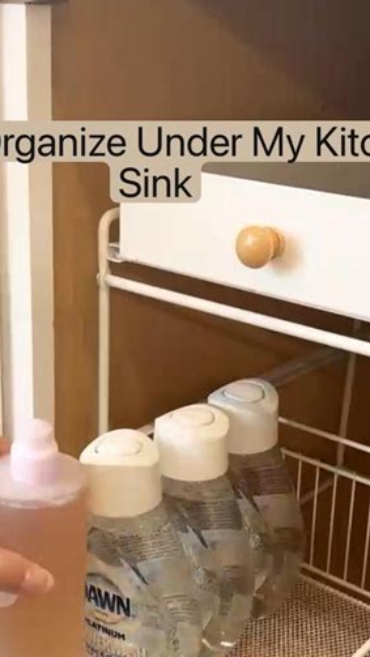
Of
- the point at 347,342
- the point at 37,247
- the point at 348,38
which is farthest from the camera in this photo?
the point at 348,38

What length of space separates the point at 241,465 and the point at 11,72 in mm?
385

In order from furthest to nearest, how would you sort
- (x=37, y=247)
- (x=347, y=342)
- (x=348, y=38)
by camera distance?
(x=348, y=38) → (x=37, y=247) → (x=347, y=342)

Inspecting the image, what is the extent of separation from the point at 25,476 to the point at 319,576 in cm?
50

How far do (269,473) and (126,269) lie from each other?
23 cm

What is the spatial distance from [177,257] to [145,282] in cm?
15

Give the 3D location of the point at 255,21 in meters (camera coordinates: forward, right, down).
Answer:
(0.96, 0.07, -0.29)

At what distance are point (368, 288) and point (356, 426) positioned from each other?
619 millimetres

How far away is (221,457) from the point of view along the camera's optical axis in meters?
0.77

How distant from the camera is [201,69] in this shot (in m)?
0.91

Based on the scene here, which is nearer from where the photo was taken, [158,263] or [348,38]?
[158,263]

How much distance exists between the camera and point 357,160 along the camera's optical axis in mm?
855

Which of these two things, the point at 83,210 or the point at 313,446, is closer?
the point at 83,210

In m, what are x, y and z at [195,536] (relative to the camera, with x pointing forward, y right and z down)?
(0.78, 0.01, 0.17)

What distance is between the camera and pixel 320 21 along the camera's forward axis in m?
1.04

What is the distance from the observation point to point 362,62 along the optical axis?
1.11 metres

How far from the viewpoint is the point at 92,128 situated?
0.83 metres

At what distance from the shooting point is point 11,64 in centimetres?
78

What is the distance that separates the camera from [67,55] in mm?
801

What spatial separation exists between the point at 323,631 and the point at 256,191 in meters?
0.43

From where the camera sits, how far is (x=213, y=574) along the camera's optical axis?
797 mm

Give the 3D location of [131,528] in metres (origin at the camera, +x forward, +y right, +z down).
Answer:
(0.72, -0.04, 0.15)
